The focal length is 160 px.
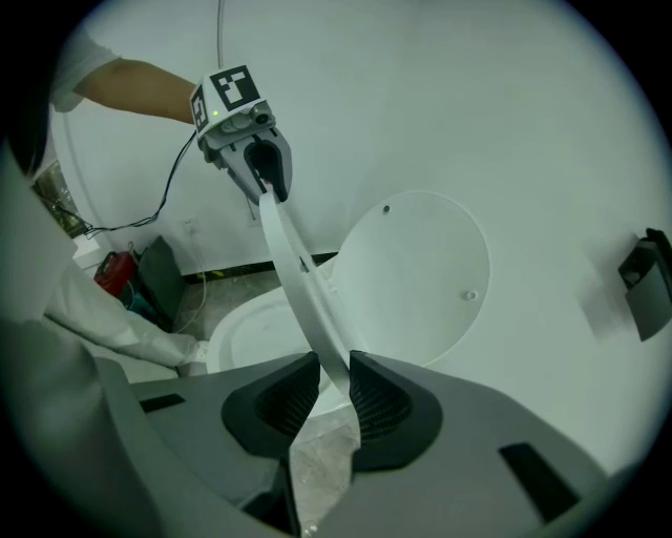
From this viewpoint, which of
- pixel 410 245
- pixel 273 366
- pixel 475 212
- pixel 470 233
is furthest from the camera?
pixel 475 212

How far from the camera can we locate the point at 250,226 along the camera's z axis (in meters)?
0.782

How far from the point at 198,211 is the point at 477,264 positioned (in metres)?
1.023

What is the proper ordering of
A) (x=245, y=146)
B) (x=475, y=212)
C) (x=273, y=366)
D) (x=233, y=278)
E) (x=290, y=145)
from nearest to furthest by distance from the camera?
1. (x=273, y=366)
2. (x=245, y=146)
3. (x=475, y=212)
4. (x=290, y=145)
5. (x=233, y=278)

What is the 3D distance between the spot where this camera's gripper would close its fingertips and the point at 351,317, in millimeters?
362

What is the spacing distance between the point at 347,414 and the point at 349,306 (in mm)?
577

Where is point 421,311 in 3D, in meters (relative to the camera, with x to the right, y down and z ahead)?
(0.175, 0.080, 0.295)

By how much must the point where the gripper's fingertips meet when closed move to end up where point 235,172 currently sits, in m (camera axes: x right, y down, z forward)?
(-0.120, -0.180, 0.058)

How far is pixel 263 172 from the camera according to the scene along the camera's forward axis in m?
0.236

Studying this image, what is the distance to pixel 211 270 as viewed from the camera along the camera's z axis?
85.9 centimetres

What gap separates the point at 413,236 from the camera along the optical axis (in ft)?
1.007

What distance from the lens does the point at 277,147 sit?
19.2cm

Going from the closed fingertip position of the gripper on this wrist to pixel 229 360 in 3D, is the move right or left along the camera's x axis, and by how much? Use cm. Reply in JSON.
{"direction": "left", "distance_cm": 29.8}

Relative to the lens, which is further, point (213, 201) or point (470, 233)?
point (213, 201)

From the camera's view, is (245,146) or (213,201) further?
(213,201)

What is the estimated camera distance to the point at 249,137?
0.521ft

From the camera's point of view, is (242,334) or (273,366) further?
(242,334)

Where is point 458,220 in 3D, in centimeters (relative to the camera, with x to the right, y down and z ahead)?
(21.5, -9.1, 22.9)

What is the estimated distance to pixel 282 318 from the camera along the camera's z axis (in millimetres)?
536

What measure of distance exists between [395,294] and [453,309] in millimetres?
133

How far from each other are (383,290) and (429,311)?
0.123 m

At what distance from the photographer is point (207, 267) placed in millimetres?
830

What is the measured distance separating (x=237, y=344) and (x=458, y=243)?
617mm

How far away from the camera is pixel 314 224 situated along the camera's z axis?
3.104ft

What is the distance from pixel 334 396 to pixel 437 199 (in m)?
0.487

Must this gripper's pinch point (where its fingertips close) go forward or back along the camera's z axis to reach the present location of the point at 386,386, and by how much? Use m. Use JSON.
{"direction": "back", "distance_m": 0.044}

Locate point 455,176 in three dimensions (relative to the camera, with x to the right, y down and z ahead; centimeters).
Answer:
(41.1, -33.0, 41.9)
